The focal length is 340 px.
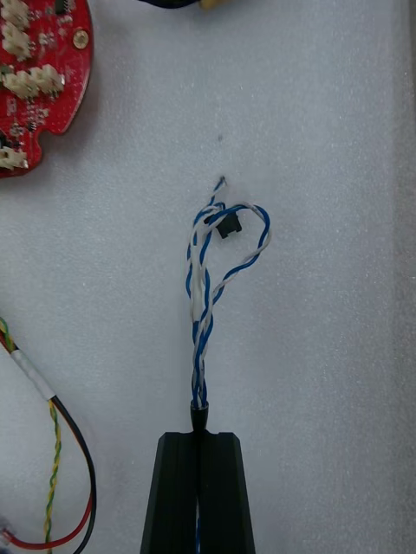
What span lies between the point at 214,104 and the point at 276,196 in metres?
0.044

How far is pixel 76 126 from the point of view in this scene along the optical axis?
13.9 cm

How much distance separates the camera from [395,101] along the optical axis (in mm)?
131

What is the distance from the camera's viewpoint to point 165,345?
5.43 inches

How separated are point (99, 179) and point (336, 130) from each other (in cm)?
9.6

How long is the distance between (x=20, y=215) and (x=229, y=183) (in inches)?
3.43

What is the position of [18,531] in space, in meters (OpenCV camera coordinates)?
(-0.076, 0.107, 0.141)

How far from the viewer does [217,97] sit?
0.135m

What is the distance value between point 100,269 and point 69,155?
4.9 cm

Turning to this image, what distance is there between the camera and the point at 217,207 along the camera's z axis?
13.5cm

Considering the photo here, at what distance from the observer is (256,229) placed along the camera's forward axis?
13.5 cm

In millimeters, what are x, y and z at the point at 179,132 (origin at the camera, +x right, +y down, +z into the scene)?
(-8, -58, 136)

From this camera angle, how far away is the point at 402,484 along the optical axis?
0.445 feet

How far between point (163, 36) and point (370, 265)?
12.3cm

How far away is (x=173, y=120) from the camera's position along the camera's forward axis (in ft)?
0.447

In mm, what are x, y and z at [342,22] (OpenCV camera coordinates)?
(55, -99, 131)

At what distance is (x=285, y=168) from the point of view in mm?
134

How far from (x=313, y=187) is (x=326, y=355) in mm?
66
